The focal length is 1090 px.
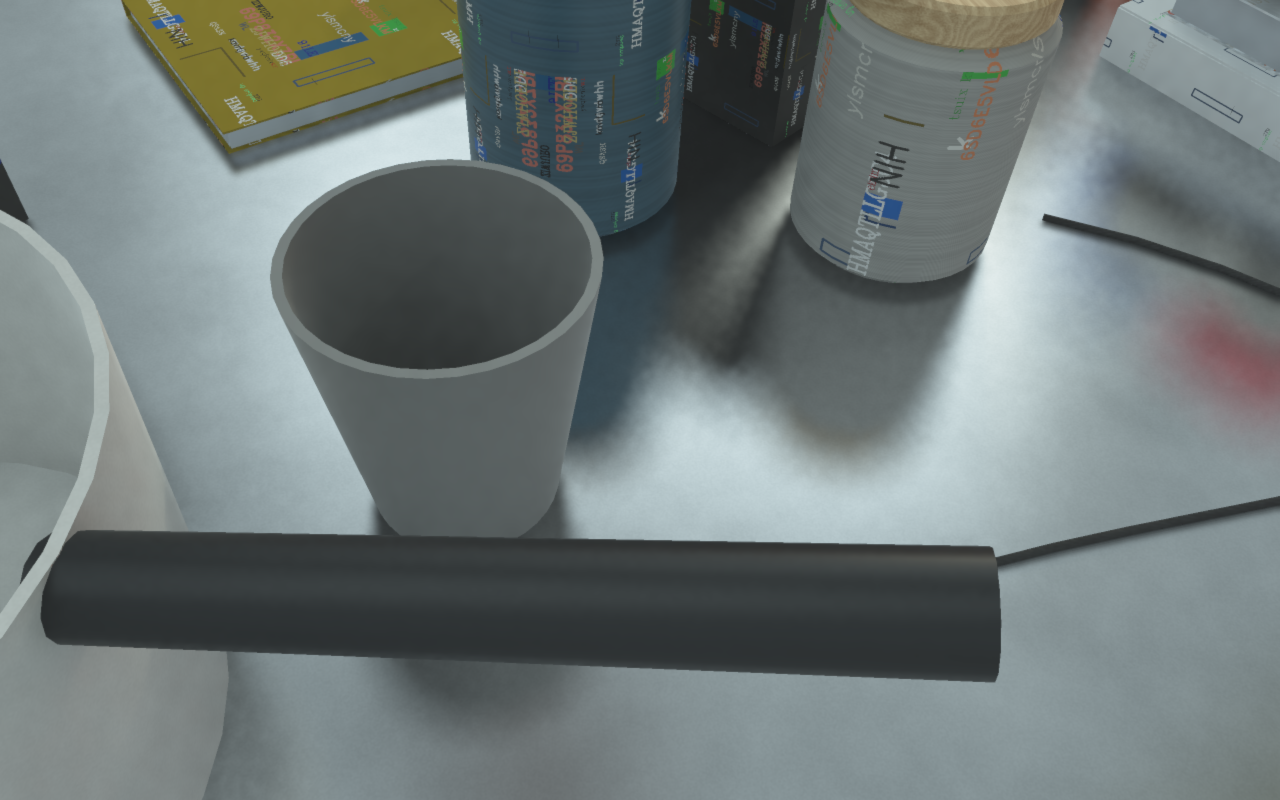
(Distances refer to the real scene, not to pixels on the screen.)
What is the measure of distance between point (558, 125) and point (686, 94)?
13.2cm

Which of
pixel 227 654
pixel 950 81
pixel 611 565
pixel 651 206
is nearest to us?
pixel 611 565

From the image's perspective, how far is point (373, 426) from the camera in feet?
0.93

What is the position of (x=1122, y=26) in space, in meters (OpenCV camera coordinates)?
(0.237, -0.183, 0.536)

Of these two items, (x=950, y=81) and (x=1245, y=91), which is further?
(x=1245, y=91)

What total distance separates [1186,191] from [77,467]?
45.4 cm

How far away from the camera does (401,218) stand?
0.32 m

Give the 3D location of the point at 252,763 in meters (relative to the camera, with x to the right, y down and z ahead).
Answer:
(-0.104, 0.098, 0.293)

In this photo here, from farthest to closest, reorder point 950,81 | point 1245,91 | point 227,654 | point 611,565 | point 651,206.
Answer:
point 1245,91, point 651,206, point 950,81, point 227,654, point 611,565

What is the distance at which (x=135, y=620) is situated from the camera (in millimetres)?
196

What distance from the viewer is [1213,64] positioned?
0.51 metres

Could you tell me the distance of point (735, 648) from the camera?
176 mm

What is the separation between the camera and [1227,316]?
16.83 inches

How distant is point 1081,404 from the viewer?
0.39 m

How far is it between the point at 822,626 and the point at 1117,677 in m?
0.19

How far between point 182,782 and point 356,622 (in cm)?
12.2

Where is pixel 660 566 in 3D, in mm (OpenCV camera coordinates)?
(3, 28, 180)

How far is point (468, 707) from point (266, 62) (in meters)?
0.33

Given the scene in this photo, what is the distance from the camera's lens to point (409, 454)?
29.2 centimetres

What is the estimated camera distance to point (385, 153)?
47.4 centimetres

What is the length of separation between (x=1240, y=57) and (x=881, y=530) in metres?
0.32
